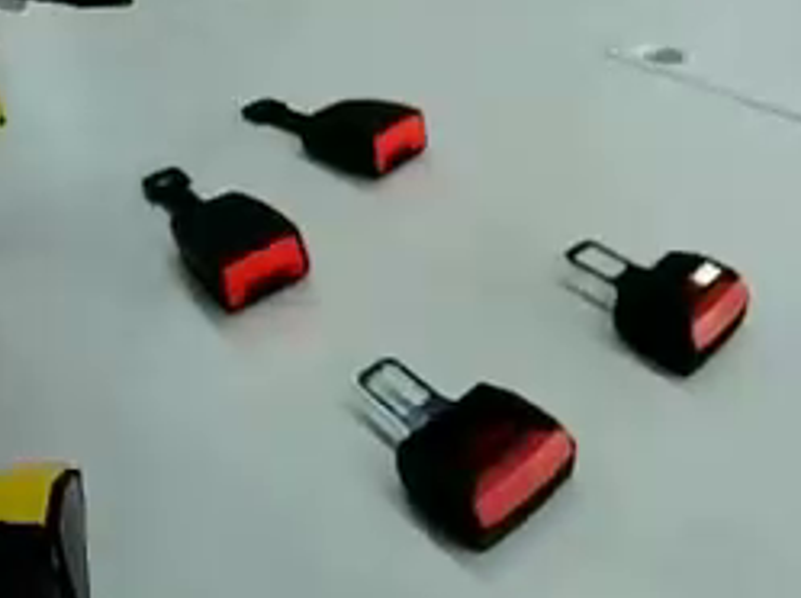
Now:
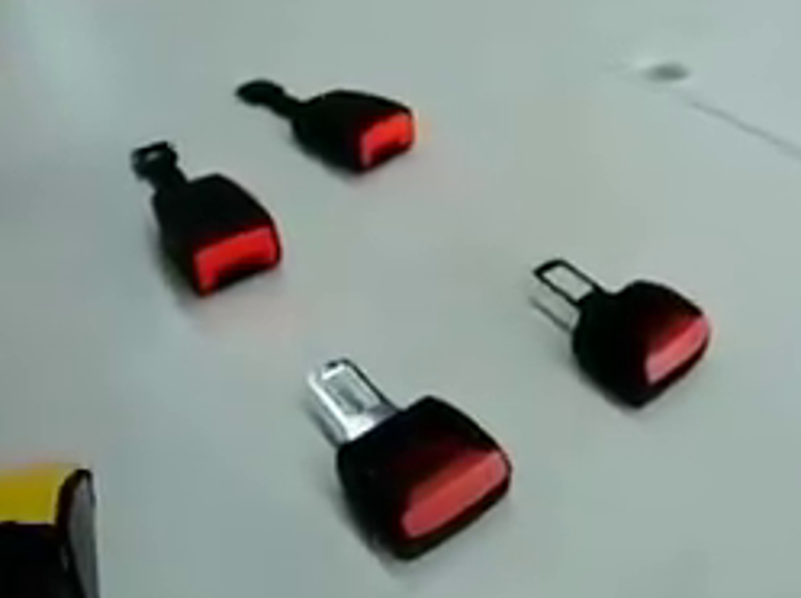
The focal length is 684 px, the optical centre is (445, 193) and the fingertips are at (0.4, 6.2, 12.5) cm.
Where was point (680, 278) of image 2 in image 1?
[709, 247]
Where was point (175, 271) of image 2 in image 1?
[201, 290]
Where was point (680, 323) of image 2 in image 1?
[719, 288]
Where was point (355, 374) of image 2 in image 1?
[401, 372]
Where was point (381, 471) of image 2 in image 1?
[443, 464]
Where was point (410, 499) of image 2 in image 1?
[478, 489]
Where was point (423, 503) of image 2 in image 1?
[491, 491]
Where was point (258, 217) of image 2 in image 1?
[283, 229]
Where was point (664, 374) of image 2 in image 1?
[709, 340]
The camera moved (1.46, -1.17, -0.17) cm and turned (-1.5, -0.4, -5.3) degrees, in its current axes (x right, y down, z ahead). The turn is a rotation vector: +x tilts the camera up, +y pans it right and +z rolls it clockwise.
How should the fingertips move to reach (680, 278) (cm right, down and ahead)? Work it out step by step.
In image 1: (709, 247)
Lens distortion: too large to triangulate
Estimated depth ≈ 35.5 cm
Right of the camera ≈ 12.8 cm
Down from the camera ≈ 4.6 cm
Offset = (right, down, depth) - fingertips = (12.8, 4.6, 35.5) - (0.4, 6.2, 12.5) = (12.4, -1.6, 23.0) cm
Would the fingertips close on that exact spot? no
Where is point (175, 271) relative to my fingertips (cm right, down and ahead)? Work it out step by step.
In image 1: (201, 290)
Lens distortion: too large to triangulate
Estimated depth ≈ 33.9 cm
Right of the camera ≈ -14.2 cm
Down from the camera ≈ 4.1 cm
Offset = (right, down, depth) - fingertips = (-14.2, 4.1, 33.9) - (0.4, 6.2, 12.5) = (-14.6, -2.1, 21.4) cm
Would the fingertips close on that exact spot? no
